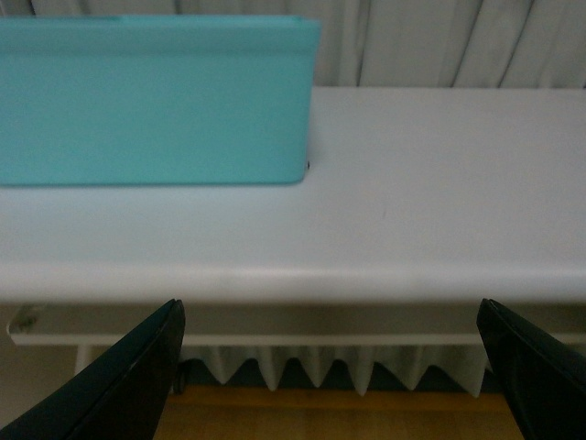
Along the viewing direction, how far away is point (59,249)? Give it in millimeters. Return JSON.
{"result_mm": 234}
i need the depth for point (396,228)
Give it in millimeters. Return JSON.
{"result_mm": 257}
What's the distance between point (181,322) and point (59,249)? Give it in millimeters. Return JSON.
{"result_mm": 181}
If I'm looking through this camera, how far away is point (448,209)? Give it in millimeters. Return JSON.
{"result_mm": 280}
